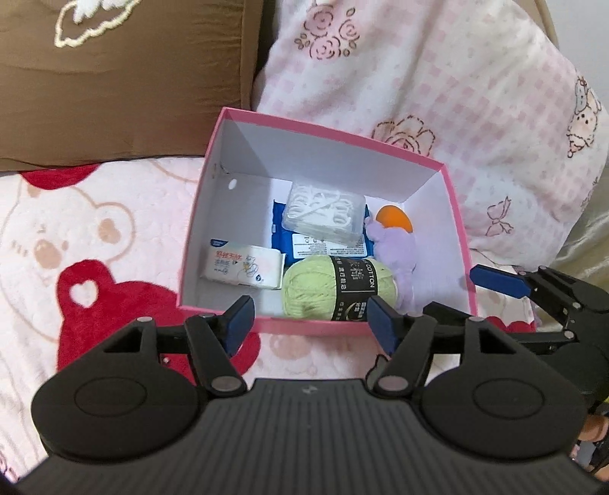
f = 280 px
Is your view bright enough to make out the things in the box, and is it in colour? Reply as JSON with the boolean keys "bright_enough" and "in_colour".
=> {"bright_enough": true, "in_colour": true}
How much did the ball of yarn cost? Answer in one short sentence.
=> I can't tell what the yarn cost from this photo.
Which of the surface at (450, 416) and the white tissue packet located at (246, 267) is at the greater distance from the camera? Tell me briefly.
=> The white tissue packet located at (246, 267) lies farther out.
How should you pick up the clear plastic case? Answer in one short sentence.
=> Grip it gently by its opposite sides and keep it level, so it doesn't crack or spill what's inside.
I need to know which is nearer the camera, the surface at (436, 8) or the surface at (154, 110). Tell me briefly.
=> the surface at (436, 8)
